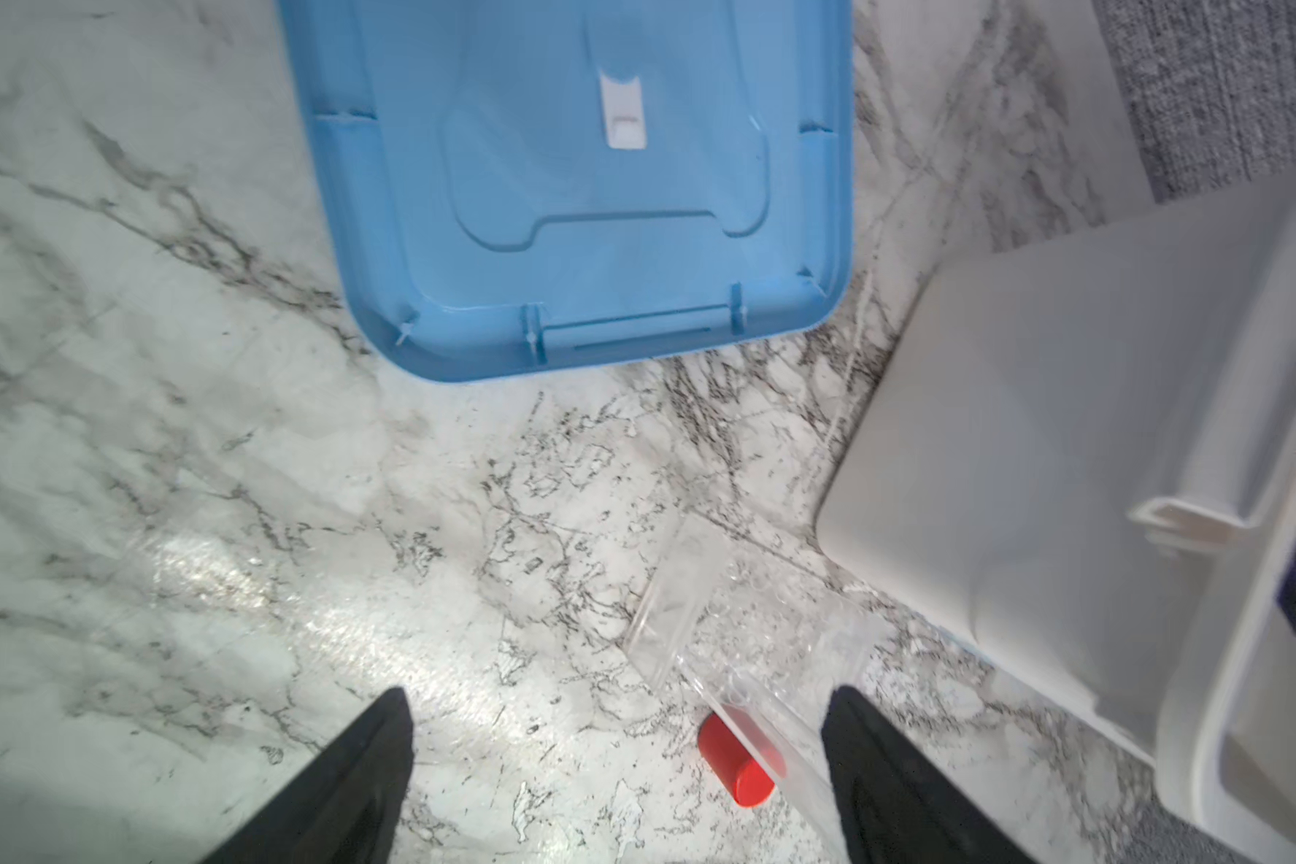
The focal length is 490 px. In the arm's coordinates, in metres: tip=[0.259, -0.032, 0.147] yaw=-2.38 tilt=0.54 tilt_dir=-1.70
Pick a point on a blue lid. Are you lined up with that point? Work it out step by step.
Blue lid: pixel (583, 160)
Going straight down, the gripper lands at: (478, 518)
Offset right in the image ~ 0.048 m
Offset up in the image ~ 0.145 m
Image right, in the arm's axes = (cos(yaw), sin(yaw)) = (cos(-2.38), sin(-2.38)) = (-0.724, -0.690)
Image up, in the arm's axes = (-sin(yaw), cos(yaw)) = (0.690, -0.724)
Move = offset right * image right + offset up * image up = 0.048 * (-0.724, -0.690) + 0.145 * (0.690, -0.724) = (0.065, -0.138) m
Target = tip + move = (0.259, -0.032) + (0.065, -0.138) = (0.324, -0.170) m
Length of the move = sqrt(0.065**2 + (-0.138)**2) = 0.153 m
Lined up (within 0.02 m)? 0.153 >= 0.02, so no
